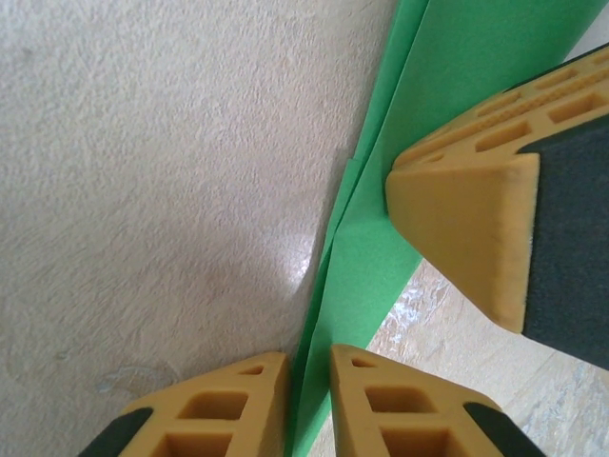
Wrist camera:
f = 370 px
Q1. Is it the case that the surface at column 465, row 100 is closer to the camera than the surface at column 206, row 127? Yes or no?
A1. No.

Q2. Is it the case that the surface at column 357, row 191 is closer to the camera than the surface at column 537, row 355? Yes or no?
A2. Yes.

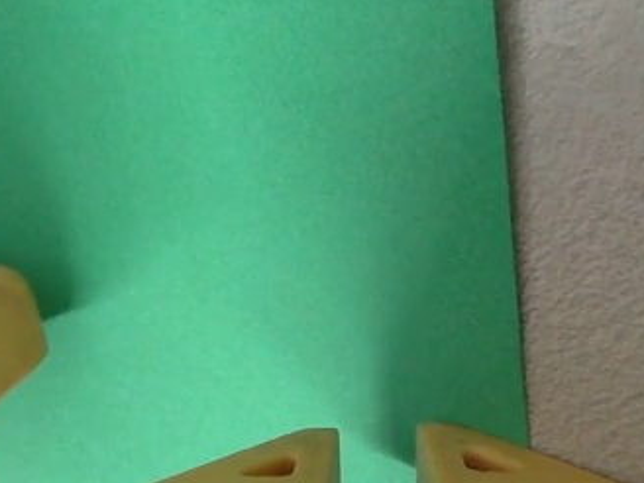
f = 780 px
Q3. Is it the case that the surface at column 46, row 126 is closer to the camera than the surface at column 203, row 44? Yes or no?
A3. No.

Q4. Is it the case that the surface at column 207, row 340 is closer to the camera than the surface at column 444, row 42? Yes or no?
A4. No.

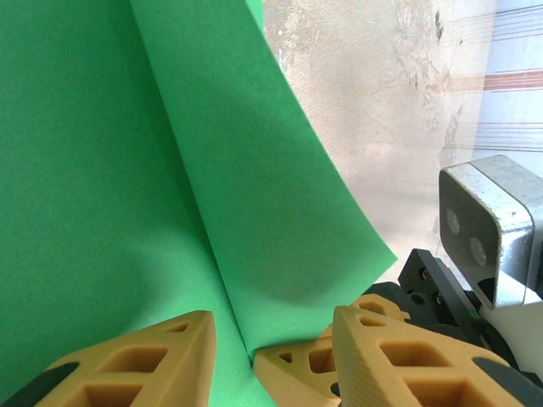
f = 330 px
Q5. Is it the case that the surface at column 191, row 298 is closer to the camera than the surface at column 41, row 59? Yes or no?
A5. No.

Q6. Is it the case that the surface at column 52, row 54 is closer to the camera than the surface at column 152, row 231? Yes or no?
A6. Yes.

